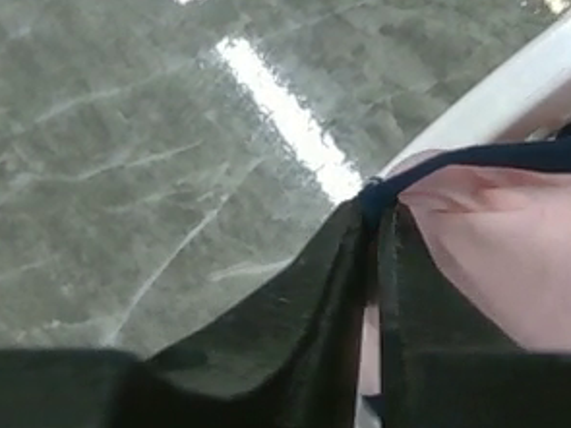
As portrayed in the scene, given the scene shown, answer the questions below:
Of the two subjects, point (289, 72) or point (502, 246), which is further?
point (289, 72)

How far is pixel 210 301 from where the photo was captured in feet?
0.941

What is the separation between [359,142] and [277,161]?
3.1 cm

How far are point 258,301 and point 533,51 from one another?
8.9cm

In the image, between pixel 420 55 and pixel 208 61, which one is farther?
pixel 208 61

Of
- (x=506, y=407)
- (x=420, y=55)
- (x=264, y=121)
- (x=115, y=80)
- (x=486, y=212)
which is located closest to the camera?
(x=506, y=407)

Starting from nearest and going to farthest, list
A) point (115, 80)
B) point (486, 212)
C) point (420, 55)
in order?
point (486, 212), point (420, 55), point (115, 80)

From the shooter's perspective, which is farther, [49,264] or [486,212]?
[49,264]

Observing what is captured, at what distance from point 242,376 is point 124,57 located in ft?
0.807

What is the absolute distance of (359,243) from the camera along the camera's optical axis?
127mm

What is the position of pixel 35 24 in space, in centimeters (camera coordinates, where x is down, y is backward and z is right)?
(-7.6, -31.4, -9.9)

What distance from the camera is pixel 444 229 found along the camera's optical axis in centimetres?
17.0

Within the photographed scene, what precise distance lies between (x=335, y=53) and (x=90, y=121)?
0.103 m

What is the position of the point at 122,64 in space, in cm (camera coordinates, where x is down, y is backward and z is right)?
(-5.8, -29.9, -6.2)

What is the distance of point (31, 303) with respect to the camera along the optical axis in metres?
0.319

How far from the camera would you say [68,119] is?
0.309 meters

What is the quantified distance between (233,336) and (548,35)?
0.102 m

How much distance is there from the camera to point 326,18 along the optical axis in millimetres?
264

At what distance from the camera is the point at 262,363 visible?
0.077 metres

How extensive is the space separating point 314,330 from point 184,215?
0.677 feet

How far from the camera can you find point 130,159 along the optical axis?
0.298 m

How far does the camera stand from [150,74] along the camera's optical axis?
0.965 feet

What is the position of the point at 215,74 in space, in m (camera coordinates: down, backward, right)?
(-0.052, -0.283, -0.025)
